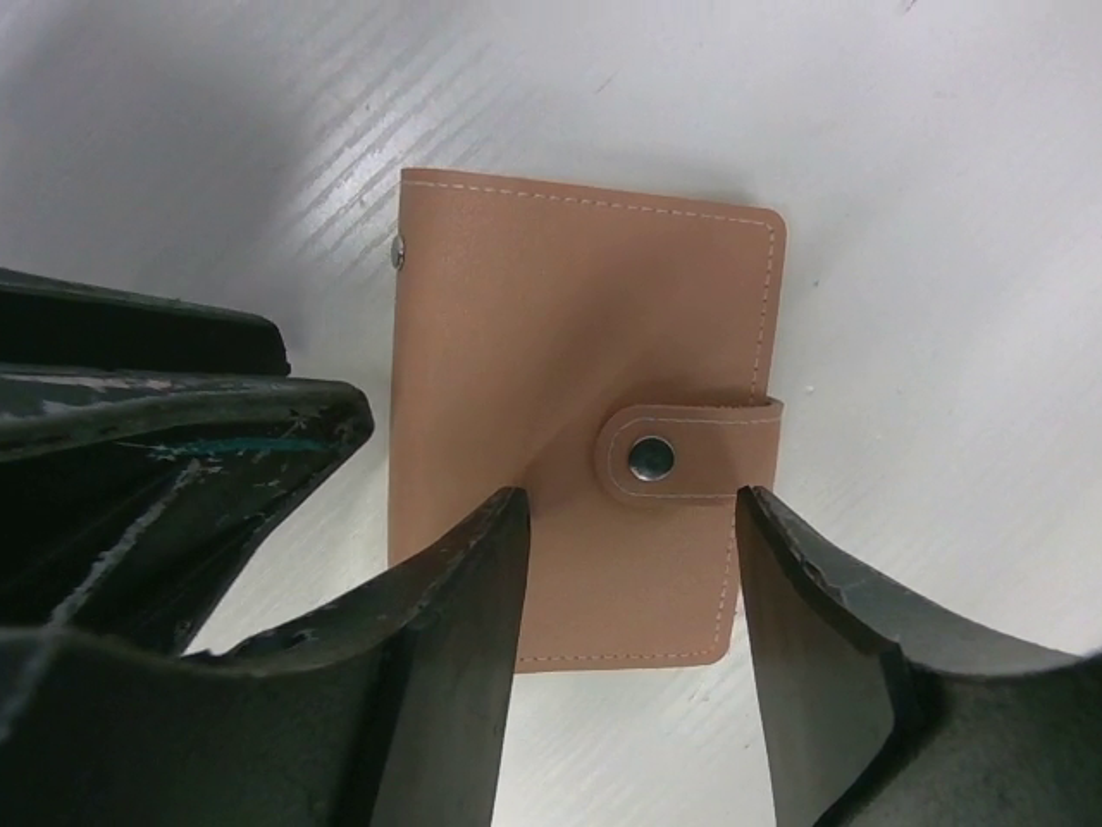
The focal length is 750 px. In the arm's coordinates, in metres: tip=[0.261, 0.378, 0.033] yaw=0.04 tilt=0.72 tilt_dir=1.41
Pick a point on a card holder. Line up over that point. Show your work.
Card holder: at (589, 309)
Where the gripper would land: (627, 493)
Offset right in the picture ≈ -0.007 m
Offset up in the picture ≈ 0.038 m
Picture right, in the arm's axes = (cos(yaw), sin(yaw)) = (cos(0.04), sin(0.04)) = (0.999, 0.040)
Picture up, in the arm's axes = (-sin(yaw), cos(yaw)) = (-0.040, 0.999)
Move = offset right × picture right + offset up × picture up = -0.007 × (0.999, 0.040) + 0.038 × (-0.040, 0.999) = (-0.009, 0.038) m
New position = tip + move = (0.261, 0.378) + (-0.009, 0.038) = (0.252, 0.416) m
Distance to move = √((-0.009)² + 0.038²) = 0.039 m
Already lined up (within 0.02 m)? 0.039 ≥ 0.02, so no
